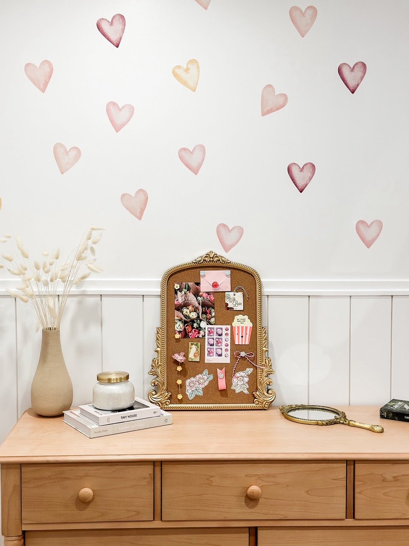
(1) What's the distance from my viewpoint to the book with white cover located at column 114, row 427? In m, please.
Solution: 1.69
(2) How far does the camera sit from the frosted glass jar located at column 113, row 391? In m, please.
Solution: 1.73
(3) Estimate depth: the small photo card with flower located at column 192, row 310. In m, please.
Solution: 1.89
(4) Tell me the distance from the camera to the mirror glass. In m, please.
Solution: 1.81
(5) Distance of the beige ceramic vase from the lens? In m, please.
Solution: 1.80
(6) Under 4 metres from the camera, the decorative bow?
Solution: Yes.
